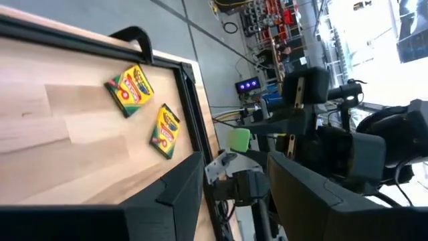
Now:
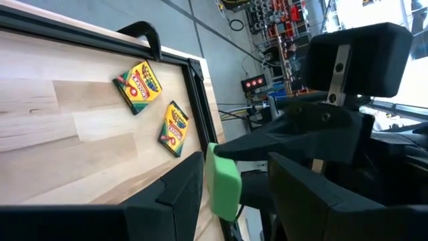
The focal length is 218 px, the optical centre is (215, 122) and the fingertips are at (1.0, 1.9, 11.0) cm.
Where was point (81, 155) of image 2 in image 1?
[73, 157]
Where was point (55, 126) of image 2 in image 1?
[46, 129]
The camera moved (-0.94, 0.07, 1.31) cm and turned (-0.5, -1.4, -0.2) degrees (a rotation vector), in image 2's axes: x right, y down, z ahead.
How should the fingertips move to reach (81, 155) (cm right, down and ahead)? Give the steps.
In image 1: (73, 157)
Lens distortion: small
Without the rotation = (73, 157) rotated by (0.5, 1.4, 0.2) degrees = (81, 154)
Parallax in y = 154 - 155 = -1 px, too small to triangulate
Depth by eye ~ 28.6 cm
Right of the camera ~ -17.9 cm
Down from the camera ~ 4.4 cm
From the fingertips = (right, down, depth) - fingertips = (-17.9, 4.4, 28.6) - (1.0, 1.9, 11.0) = (-18.9, 2.5, 17.6) cm
Would closing now pinch that exact spot? no
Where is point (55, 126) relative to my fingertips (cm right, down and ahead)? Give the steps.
In image 1: (46, 129)
Lens distortion: small
Without the rotation = (46, 129) rotated by (0.5, 1.4, 0.2) degrees = (54, 126)
Parallax in x = 54 - 55 = -1 px, too small to triangulate
Depth by eye ~ 26.4 cm
Right of the camera ~ -19.8 cm
Down from the camera ~ 0.5 cm
From the fingertips = (right, down, depth) - fingertips = (-19.8, 0.5, 26.4) - (1.0, 1.9, 11.0) = (-20.8, -1.4, 15.4) cm
Would closing now pinch that exact spot? no
